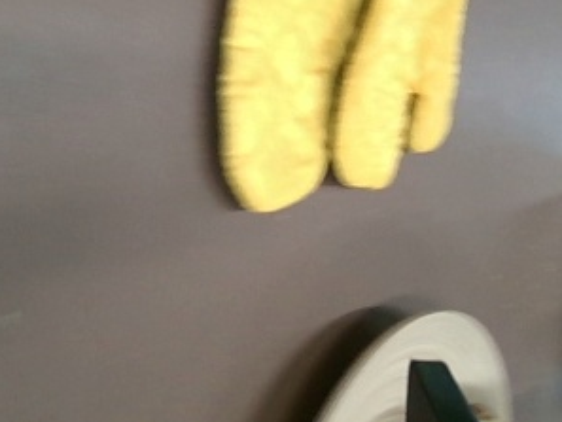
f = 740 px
Q1. Straight-line distance, the surface at 146,161 to the surface at 417,86? Answer in cm. Round it. Just the number.
A1. 25

Q2. How far does the camera sit from the surface at 10,341? Answer in cm. Round it. Just the number.
A2. 35

Q3. How far is the surface at 146,161 from where the picture was taken? Answer in cm. Round it. Just the number.
A3. 39

Q4. I want to know how far the surface at 330,0 is from the surface at 10,341. Answer in cm. Round it. Just the number.
A4. 28

Q5. What distance is the surface at 57,326 from the camera at? Answer in cm. Round it. Just the number.
A5. 37

Q6. So how far away from us is the surface at 112,116 in this picture? Answer in cm. Round it. Just the number.
A6. 37

